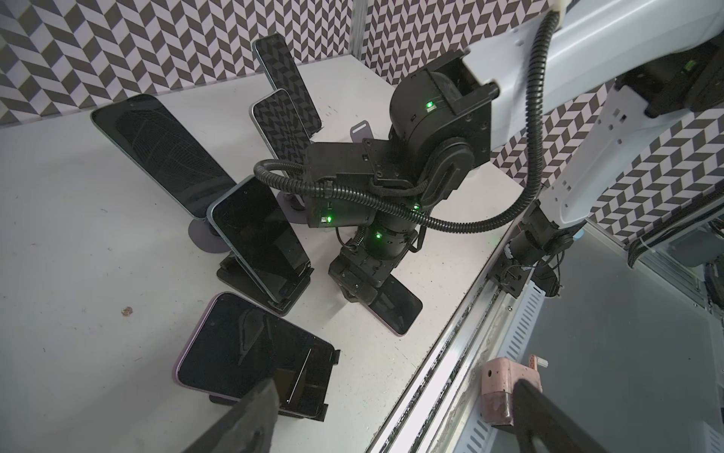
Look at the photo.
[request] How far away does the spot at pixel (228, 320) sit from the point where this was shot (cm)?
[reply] Approximately 21.5 centimeters.
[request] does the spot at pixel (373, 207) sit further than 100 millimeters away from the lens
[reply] Yep.
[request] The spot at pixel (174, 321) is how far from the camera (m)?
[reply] It's 0.323 meters away.
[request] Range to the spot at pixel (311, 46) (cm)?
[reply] Estimated at 75.1 centimeters.
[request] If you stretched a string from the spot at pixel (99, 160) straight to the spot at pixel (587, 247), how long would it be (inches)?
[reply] Just about 38.9 inches.
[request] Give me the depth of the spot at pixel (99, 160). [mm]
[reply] Roughly 408 millimeters.
